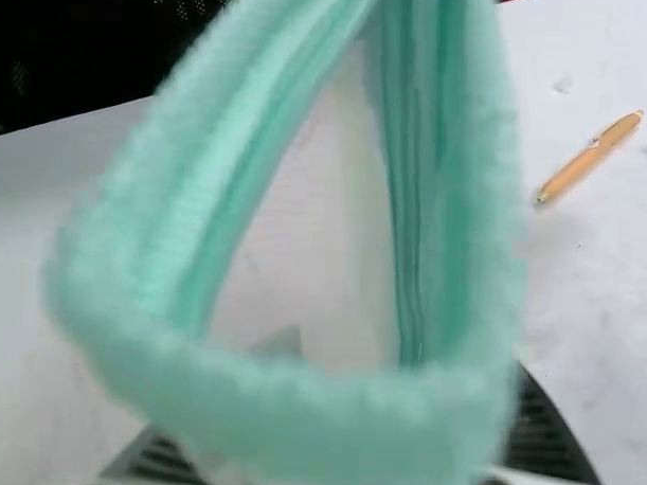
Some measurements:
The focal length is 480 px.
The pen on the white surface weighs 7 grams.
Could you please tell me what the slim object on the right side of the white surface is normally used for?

Writing.

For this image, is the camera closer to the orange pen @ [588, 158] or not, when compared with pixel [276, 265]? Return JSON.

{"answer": false}

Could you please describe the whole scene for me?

A soft-looking, blurry teal loop of folded material is held close to the camera, above dark ridged gripper fingers at the bottom. Behind it is a white surface with an orange-tan pen lying on the right, and there is a dark area at the upper left.

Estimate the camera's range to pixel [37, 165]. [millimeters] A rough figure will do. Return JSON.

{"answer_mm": 375}

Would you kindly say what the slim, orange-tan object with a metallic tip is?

A pen.

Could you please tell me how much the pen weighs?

7 grams.

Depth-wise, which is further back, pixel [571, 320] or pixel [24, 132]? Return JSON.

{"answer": "pixel [24, 132]"}

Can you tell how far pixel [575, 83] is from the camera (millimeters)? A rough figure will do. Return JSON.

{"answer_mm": 427}

